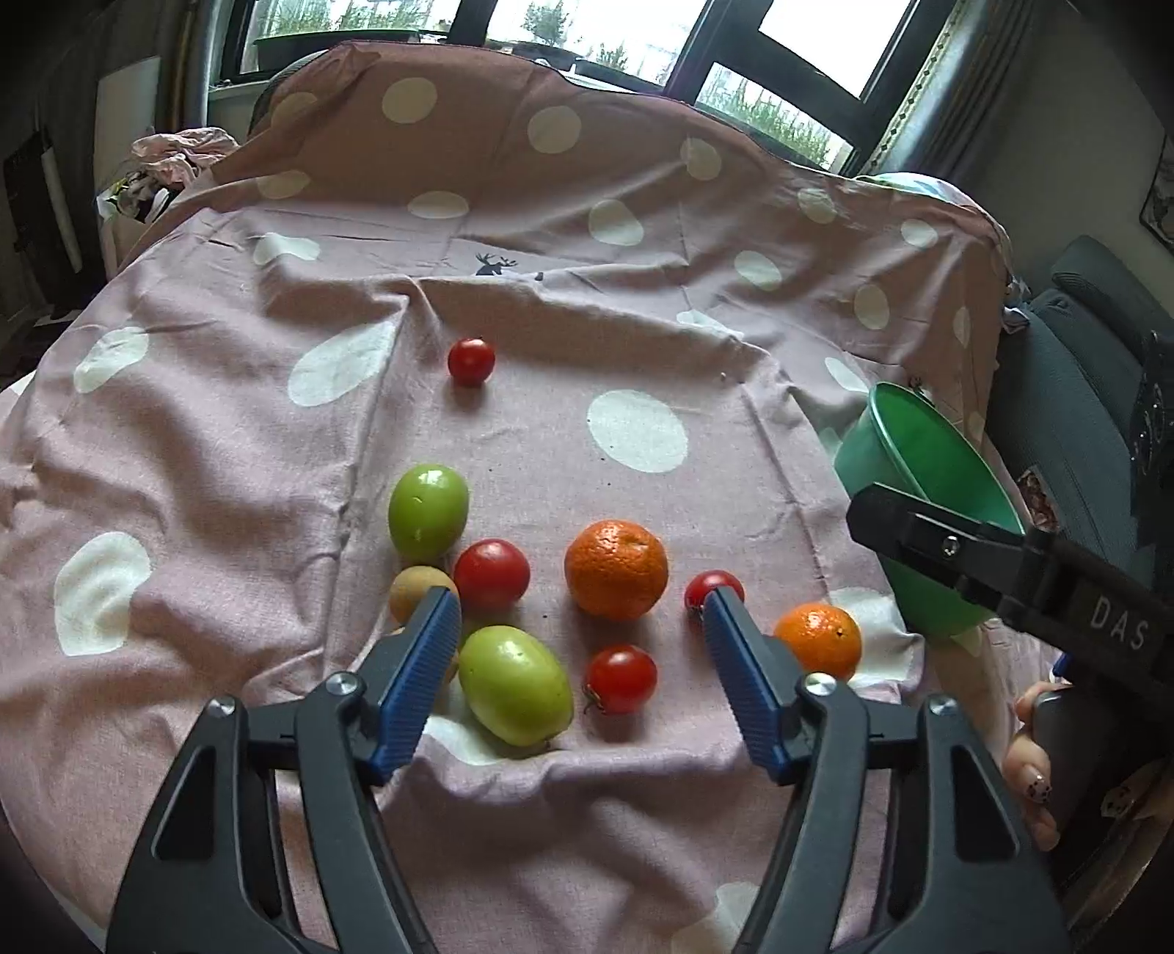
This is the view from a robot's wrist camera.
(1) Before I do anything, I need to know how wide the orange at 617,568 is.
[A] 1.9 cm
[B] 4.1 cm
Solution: B
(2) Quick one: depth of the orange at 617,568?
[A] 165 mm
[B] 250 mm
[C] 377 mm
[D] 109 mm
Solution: A
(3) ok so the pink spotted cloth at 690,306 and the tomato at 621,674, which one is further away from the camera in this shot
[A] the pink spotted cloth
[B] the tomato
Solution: A
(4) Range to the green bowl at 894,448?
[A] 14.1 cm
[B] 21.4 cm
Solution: B
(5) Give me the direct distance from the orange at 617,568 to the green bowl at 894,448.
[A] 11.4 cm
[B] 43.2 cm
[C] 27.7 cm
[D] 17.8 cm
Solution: D
